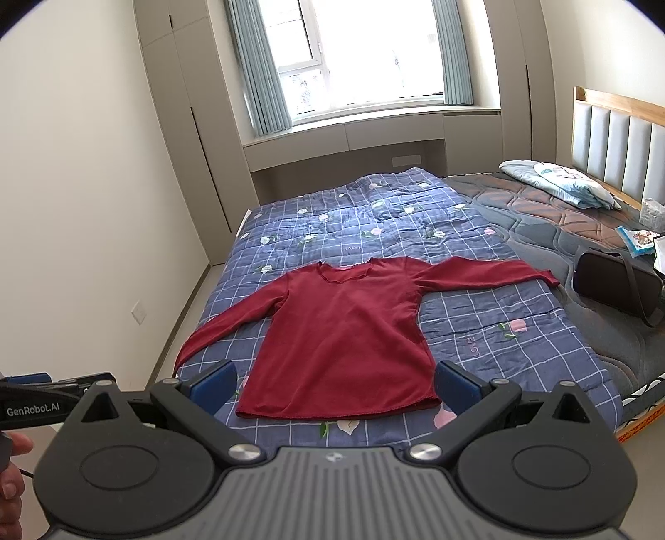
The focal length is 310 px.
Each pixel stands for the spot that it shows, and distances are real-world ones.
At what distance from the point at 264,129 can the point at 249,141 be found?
9.38 inches

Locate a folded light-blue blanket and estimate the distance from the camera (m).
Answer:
[557,183], 1.142 m

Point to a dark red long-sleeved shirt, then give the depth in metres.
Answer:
[345,332], 0.703 metres

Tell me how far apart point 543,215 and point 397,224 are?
0.639 meters

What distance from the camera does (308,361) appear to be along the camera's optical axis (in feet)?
2.160

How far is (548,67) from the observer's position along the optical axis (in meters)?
1.425

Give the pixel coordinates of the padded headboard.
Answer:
(615, 133)

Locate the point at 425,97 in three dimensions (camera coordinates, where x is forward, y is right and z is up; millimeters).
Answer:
(2213, 767, 1652)

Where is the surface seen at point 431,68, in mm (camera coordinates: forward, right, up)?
(2110, 833, 1938)

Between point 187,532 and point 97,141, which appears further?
point 97,141

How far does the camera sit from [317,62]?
205.3 cm

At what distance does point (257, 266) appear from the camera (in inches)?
42.14

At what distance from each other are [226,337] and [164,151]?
5.755 feet

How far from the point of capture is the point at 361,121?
1806 mm

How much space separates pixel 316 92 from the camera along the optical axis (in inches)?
87.30

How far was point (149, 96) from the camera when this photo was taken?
153.2cm

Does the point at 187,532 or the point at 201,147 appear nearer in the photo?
the point at 187,532

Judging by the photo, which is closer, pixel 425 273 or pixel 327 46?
pixel 425 273

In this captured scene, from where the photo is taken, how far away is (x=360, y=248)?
103.9 cm

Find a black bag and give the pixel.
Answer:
(615, 287)

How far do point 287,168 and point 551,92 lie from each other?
2192 mm

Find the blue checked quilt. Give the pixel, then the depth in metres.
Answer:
(374, 224), 1.165 metres
